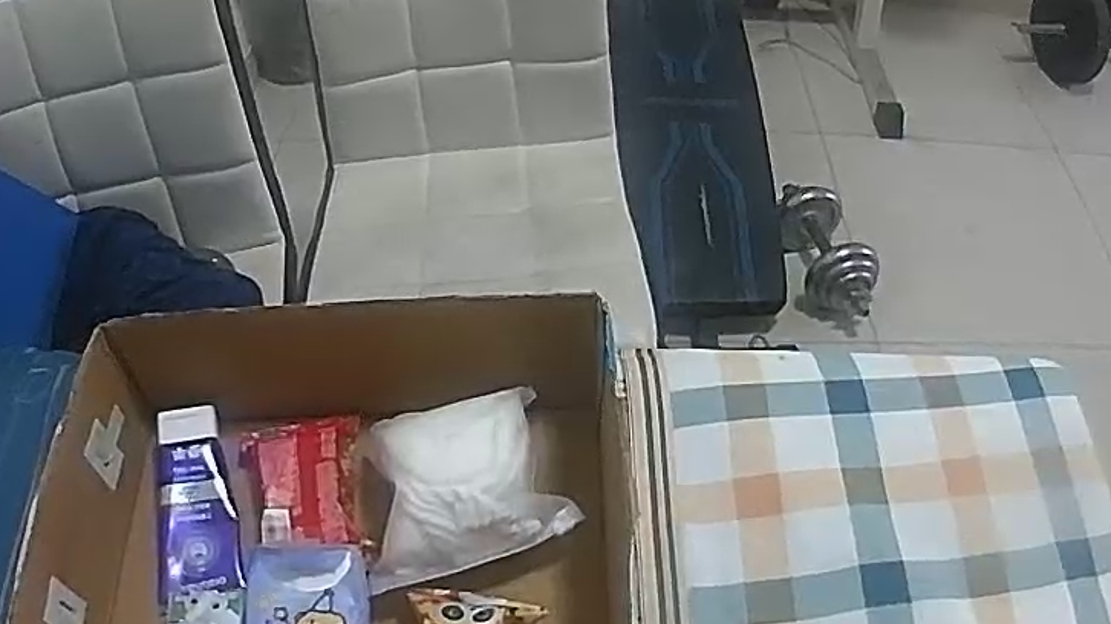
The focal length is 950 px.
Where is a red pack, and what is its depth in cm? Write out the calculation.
Pixel: (300, 487)
Edge pixels: (247, 482), (356, 480)
Size in pixels = √((356 − 247)² + (482 − 480)²) = 109 px
True size ≈ 7.4 cm
Depth = focal length × true size / size in pixels = 950 × 7.4 / 109 = 64.5 cm
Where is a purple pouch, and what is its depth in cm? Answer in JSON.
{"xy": [196, 523], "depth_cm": 59.7}
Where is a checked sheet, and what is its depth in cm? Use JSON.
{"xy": [874, 598], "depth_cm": 55.7}
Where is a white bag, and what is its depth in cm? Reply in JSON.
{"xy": [455, 487], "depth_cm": 58.2}
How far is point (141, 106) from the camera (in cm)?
111.9
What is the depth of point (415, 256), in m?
1.272
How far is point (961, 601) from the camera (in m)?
0.550
